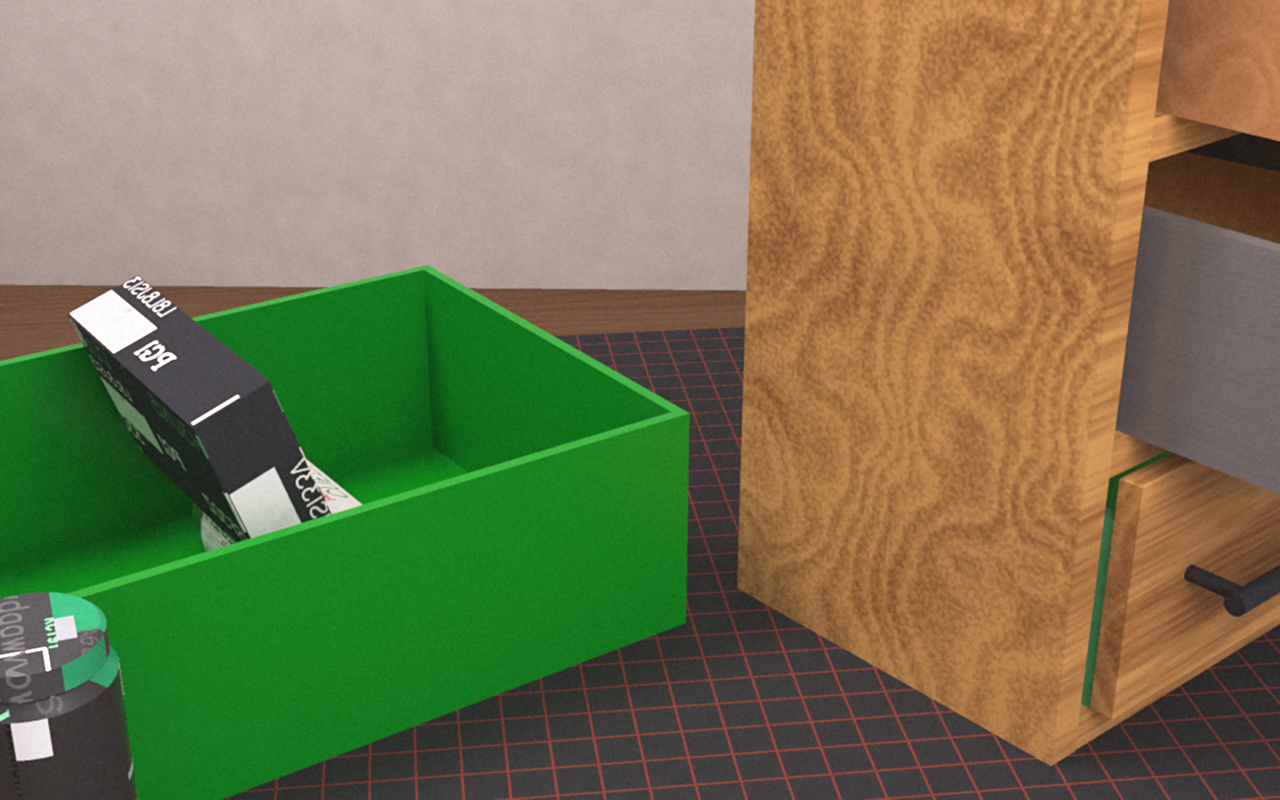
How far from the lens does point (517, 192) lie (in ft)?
10.216

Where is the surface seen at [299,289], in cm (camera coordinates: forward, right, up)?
(317.9, -60.6, 19.7)

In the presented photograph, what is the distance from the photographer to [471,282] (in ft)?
10.446

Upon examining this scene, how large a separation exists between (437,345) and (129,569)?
8.82 inches

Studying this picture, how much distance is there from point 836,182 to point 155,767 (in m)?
0.398

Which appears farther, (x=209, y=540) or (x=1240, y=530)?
(x=209, y=540)

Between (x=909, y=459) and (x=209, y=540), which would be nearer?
(x=909, y=459)

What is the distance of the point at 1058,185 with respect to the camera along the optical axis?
72.6 cm

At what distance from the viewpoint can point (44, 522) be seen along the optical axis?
3.200 feet

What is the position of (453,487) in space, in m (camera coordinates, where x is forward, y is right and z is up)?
(0.809, -0.084, -0.040)

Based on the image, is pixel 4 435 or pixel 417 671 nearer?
pixel 417 671

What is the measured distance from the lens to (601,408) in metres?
0.935

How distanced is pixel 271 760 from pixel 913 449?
0.325 metres

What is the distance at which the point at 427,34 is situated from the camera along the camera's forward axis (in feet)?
9.848

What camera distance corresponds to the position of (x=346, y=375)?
105.8 centimetres

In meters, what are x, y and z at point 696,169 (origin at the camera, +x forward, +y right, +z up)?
(3.093, 0.098, 0.399)

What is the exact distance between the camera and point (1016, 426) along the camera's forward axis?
2.554ft

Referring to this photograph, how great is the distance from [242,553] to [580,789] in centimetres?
18.4

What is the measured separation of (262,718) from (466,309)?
1.038ft

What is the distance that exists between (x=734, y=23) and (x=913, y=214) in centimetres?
226.4

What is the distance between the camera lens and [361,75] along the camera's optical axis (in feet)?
9.946
